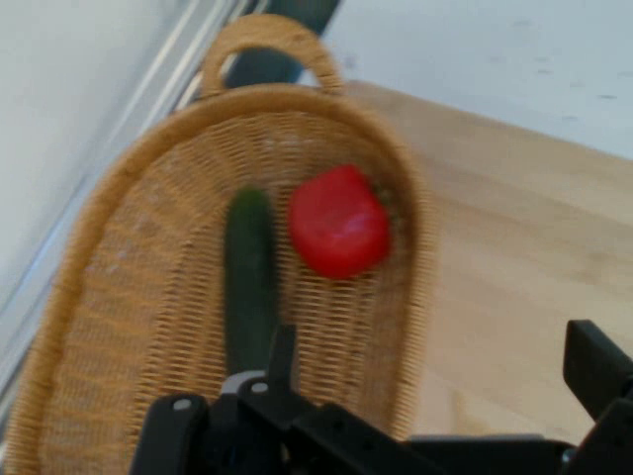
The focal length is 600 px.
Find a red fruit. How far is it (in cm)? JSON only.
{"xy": [338, 221], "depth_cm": 38.2}
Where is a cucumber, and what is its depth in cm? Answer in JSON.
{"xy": [249, 278], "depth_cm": 40.9}
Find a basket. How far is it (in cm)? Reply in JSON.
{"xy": [130, 198], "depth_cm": 45.7}
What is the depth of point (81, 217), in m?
0.432
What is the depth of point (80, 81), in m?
0.581
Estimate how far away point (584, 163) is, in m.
0.409
